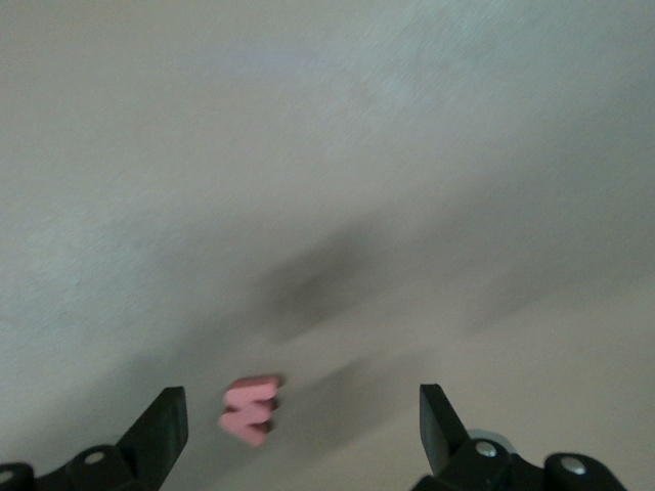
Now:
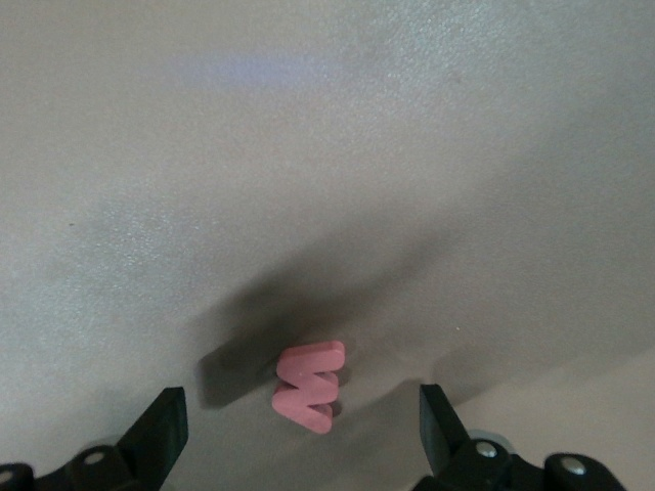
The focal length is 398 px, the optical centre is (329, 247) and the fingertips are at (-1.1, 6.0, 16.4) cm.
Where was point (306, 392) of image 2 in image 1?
[245, 414]
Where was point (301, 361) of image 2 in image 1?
[243, 392]
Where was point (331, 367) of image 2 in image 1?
[264, 397]
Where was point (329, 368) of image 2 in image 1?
[263, 398]
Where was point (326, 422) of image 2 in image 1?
[260, 437]
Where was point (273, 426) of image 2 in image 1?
[218, 440]
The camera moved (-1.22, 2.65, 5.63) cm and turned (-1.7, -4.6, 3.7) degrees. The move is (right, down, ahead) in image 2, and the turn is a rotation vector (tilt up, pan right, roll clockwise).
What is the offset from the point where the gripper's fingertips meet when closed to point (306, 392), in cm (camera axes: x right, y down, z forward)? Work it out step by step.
In image 1: (245, 414)
Lens distortion: small
Corrected for the turn = (245, 414) rotated by (1.7, 4.6, -3.7) degrees = (289, 402)
Shift in x = 289 − 306 = -17 px
Pixels from centre = 289 − 329 = -40 px
Depth = (focal length × move right − pixels from centre × move ahead) / shift = (398 × (-1.22) − (-40) × 5.63) / (-17) = (-485.56 − (-225.2)) / (-17) = -260.36 / (-17) = 15.3 cm
Right of the camera = (x − centre x) × depth / focal length = (306 − 329) × 15.3 / 398 = -0.9 cm
Down from the camera = (y − centre y) × depth / focal length = (392 − 247) × 15.3 / 398 = 5.6 cm
From the fingertips = (right, down, depth) − fingertips = (-0.9, 5.6, 15.3) − (-1.1, 6.0, 16.4) = (0.2, -0.4, -1.1) cm
Would the fingertips close on that exact spot? yes
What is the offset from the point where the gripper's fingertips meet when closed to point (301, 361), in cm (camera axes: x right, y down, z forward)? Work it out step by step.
In image 1: (243, 392)
Lens distortion: small
Corrected for the turn = (243, 392) rotated by (1.7, 4.6, -3.7) degrees = (286, 381)
Shift in y = 381 − 361 = 20 px
Pixels from centre = 381 − 247 = 134 px
Depth = (focal length × move down − pixels from centre × move ahead) / shift = (398 × 2.65 − 134 × 5.63) / 20 = (1054.7 − 754.42) / 20 = 300.28 / 20 = 15.0 cm
Right of the camera = (x − centre x) × depth / focal length = (301 − 329) × 15.0 / 398 = -1.1 cm
Down from the camera = (y − centre y) × depth / focal length = (361 − 247) × 15.0 / 398 = 4.3 cm
From the fingertips = (right, down, depth) − fingertips = (-1.1, 4.3, 15.0) − (-1.1, 6.0, 16.4) = (0.0, -1.7, -1.4) cm
Would the fingertips close on that exact spot? no
